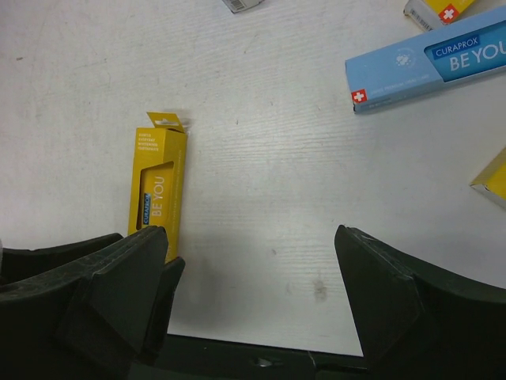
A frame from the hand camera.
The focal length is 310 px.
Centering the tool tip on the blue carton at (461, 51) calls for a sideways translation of 15 cm right.
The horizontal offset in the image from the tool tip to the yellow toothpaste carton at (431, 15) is 13 cm right.
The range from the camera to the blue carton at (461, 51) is 22 cm.
